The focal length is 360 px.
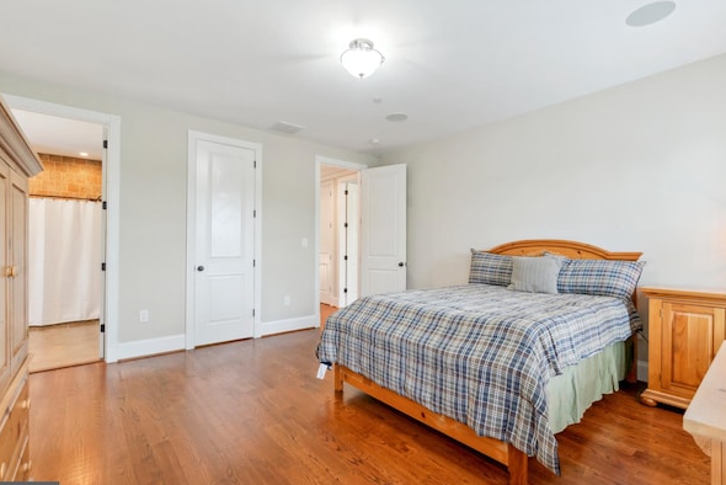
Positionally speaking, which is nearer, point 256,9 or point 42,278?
point 256,9

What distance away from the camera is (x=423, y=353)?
202cm

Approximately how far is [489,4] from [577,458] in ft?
8.23

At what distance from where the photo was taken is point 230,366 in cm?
330

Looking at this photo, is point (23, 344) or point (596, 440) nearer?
point (23, 344)

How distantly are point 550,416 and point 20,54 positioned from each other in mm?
4165

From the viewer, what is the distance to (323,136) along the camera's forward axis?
4524mm

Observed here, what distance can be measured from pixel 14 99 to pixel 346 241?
450cm

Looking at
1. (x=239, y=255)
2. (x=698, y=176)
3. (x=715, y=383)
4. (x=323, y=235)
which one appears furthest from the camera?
(x=323, y=235)

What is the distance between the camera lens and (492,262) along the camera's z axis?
3645mm

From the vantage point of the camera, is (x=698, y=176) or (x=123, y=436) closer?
(x=123, y=436)

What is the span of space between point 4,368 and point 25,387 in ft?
1.31

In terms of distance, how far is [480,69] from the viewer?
9.09ft

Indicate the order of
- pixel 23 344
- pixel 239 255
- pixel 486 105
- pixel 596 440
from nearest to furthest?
pixel 23 344
pixel 596 440
pixel 486 105
pixel 239 255

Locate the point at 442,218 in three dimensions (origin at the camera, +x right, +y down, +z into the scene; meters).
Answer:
(1.02, -0.31, 4.57)

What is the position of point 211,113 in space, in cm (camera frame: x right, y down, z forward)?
(-160, -135, 381)

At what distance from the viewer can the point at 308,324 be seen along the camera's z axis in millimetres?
4775

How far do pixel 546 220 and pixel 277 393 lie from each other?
9.75 ft

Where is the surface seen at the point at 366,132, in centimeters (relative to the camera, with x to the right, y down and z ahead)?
(4, -133, 436)

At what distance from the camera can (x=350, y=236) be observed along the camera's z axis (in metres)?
6.47

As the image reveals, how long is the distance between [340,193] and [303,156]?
1.78 m

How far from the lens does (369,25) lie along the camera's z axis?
2225 millimetres

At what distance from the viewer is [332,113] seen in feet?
12.3
